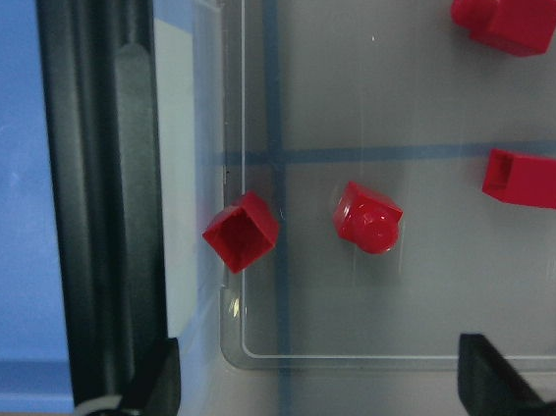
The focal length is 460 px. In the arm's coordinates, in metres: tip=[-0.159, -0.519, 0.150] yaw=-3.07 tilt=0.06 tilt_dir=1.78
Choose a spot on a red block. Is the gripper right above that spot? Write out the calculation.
Red block: pixel (510, 18)
Spot straight below the gripper: (297, 223)
Offset right in the image ~ 0.124 m
Offset up in the image ~ 0.129 m
Image right, in the arm's axes = (cos(yaw), sin(yaw)) = (cos(-3.07), sin(-3.07)) = (-0.997, -0.072)
Image up, in the arm's axes = (-sin(yaw), cos(yaw)) = (0.072, -0.997)
Move = offset right * image right + offset up * image up = 0.124 * (-0.997, -0.072) + 0.129 * (0.072, -0.997) = (-0.114, -0.138) m
New position = tip + move = (-0.159, -0.519) + (-0.114, -0.138) = (-0.273, -0.657) m
Distance to move = sqrt((-0.114)**2 + (-0.138)**2) = 0.179 m
Lined up (within 0.02 m)? 0.179 >= 0.02, so no
